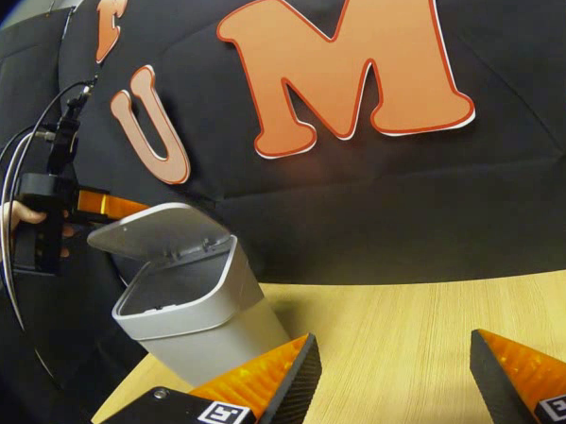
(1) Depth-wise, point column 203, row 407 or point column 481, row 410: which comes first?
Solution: Point column 203, row 407.
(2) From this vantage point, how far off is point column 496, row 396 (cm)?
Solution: 7.9 centimetres.
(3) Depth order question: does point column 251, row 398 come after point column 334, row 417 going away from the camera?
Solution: Nope.
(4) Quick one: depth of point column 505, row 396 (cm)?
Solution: 7.0 centimetres.
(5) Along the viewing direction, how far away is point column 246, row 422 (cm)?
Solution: 7.4 centimetres.
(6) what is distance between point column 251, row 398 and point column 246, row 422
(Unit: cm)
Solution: 2.3 centimetres.
